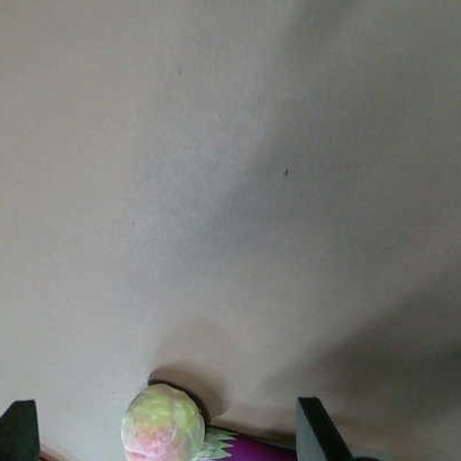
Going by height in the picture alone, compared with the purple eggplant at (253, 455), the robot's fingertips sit higher.
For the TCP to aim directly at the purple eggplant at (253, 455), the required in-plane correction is 7 centimetres to the right and 16 centimetres down.
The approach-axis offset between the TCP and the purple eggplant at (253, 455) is 22 centimetres.
